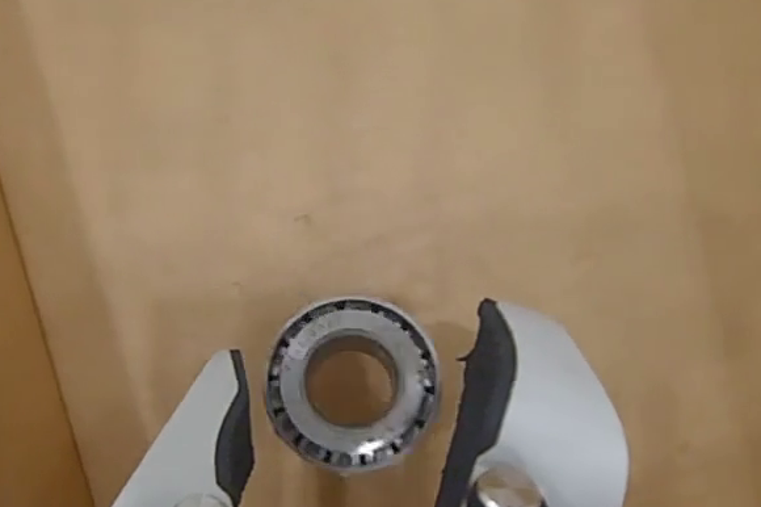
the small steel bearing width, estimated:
36 millimeters
